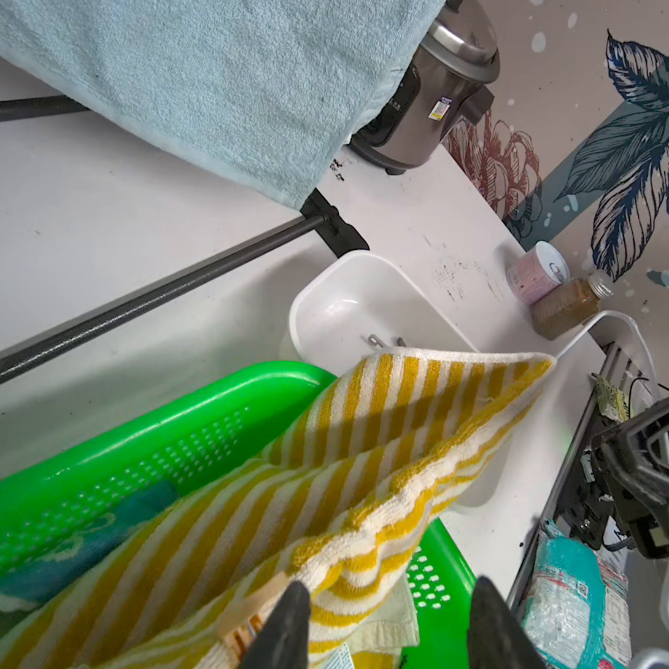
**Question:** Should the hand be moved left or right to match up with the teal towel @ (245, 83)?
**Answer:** left

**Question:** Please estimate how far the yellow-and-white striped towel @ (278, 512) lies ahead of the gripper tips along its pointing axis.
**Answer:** about 96 mm

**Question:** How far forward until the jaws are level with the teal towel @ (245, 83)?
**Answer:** about 305 mm

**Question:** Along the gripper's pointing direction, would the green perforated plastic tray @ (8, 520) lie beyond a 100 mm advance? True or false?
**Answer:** false

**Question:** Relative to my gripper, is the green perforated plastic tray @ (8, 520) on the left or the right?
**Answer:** left

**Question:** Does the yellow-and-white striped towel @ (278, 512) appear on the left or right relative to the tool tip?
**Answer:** left

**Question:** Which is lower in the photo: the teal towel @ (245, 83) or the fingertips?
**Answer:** the fingertips

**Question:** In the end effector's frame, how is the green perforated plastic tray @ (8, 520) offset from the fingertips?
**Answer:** left 167 mm, then down 53 mm, then forward 70 mm

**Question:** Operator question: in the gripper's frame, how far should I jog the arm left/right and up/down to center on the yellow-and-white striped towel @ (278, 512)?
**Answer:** left 57 mm, then down 75 mm

